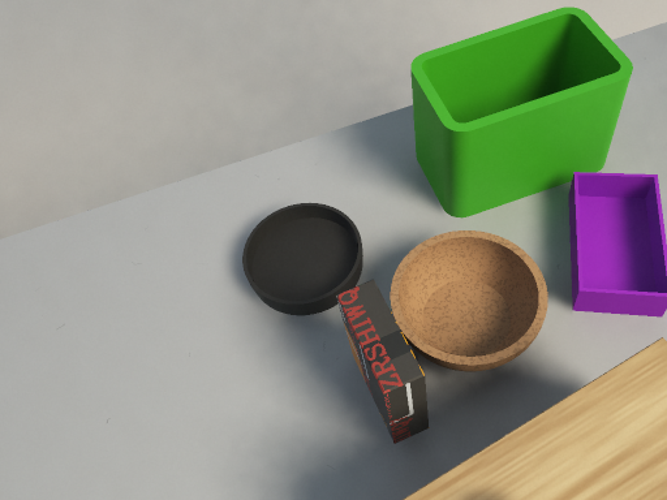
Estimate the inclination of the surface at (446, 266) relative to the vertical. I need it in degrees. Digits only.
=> 33
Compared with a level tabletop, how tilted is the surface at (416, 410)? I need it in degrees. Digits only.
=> 90
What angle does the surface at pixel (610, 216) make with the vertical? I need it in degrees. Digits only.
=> 90
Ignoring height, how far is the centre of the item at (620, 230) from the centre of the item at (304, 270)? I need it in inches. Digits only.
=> 7
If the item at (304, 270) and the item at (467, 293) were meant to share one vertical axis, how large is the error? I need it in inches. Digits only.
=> 4
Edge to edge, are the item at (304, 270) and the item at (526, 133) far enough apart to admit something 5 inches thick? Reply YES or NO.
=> NO
